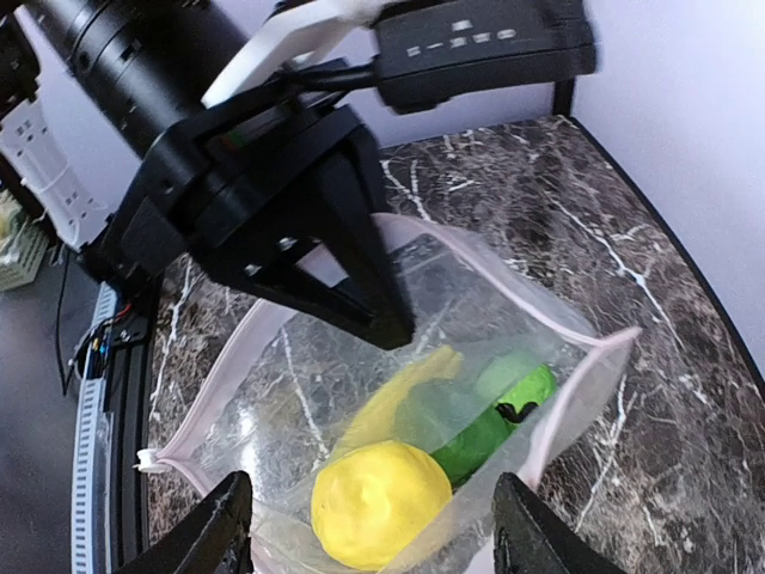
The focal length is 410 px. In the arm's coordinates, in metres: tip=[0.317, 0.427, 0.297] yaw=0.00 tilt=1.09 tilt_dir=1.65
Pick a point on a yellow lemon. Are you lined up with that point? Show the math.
Yellow lemon: pixel (378, 495)
Where the gripper would land, going straight down: (404, 521)
Offset right in the picture ≈ -0.013 m
Offset up in the picture ≈ 0.014 m
Picture right, in the arm's axes = (cos(yaw), sin(yaw)) = (cos(0.00), sin(0.00)) = (1.000, 0.000)
Picture up, in the arm's axes = (-sin(yaw), cos(yaw)) = (0.000, 1.000)
Move = offset right · picture right + offset up · picture up = -0.013 · (1.000, 0.000) + 0.014 · (0.000, 1.000) = (-0.013, 0.014) m
New position = tip + move = (0.317, 0.427) + (-0.013, 0.014) = (0.304, 0.441) m
Length of the move = √((-0.013)² + 0.014²) = 0.019 m
Lined up (within 0.02 m)? 0.019 < 0.02, so yes
